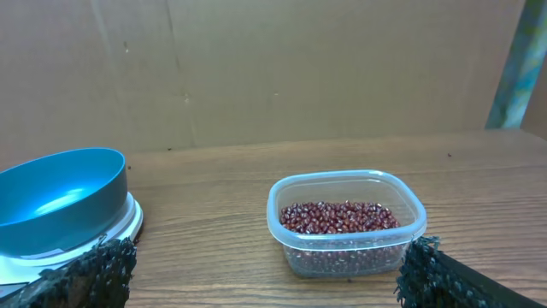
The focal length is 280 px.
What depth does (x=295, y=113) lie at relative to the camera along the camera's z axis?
604 millimetres

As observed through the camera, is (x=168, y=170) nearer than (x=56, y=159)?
No

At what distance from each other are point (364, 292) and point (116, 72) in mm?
586

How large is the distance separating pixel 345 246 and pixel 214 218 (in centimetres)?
21.3

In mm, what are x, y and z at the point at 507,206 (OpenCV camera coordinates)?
(324, 74, 377)

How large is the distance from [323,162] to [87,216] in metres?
0.380

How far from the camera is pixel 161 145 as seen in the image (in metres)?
0.639

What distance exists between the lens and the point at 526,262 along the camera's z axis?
0.296 m

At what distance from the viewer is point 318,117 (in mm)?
609

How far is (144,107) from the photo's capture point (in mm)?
598

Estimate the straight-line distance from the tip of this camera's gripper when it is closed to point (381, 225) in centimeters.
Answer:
24.9

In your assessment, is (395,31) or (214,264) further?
(395,31)

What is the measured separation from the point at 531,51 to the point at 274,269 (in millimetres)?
655

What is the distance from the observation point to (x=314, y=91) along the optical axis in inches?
22.99

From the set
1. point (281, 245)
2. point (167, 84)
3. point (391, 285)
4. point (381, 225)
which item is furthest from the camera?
point (167, 84)

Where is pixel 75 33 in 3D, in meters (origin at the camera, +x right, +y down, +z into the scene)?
(-0.378, -0.229, 0.532)

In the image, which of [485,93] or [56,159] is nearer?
[56,159]

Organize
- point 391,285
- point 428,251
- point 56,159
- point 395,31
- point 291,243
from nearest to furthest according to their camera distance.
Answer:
1. point 428,251
2. point 291,243
3. point 391,285
4. point 56,159
5. point 395,31

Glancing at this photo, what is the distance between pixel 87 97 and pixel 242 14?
0.372m

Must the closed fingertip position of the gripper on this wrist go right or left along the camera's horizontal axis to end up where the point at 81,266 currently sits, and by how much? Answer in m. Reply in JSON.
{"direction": "left", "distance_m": 0.048}

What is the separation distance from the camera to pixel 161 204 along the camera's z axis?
442 mm

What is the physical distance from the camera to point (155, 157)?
0.604m

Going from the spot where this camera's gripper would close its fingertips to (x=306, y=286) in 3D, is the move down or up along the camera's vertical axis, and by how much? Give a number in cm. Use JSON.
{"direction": "down", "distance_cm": 10.5}

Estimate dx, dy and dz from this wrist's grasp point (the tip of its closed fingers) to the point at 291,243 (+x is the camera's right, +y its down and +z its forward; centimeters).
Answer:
(1.9, 4.9, 16.2)

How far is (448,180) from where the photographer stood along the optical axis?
44.5cm

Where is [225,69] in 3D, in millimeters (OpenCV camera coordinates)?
(-93, -168, 563)

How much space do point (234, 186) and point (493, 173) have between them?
43.1 centimetres
